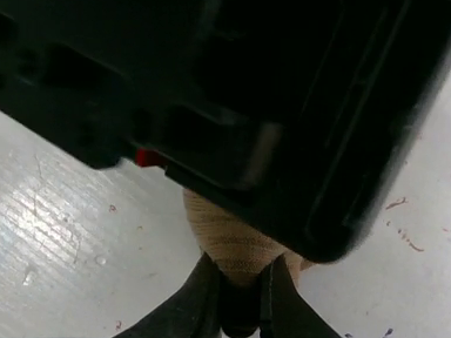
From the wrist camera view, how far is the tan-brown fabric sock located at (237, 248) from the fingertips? 2.4 centimetres
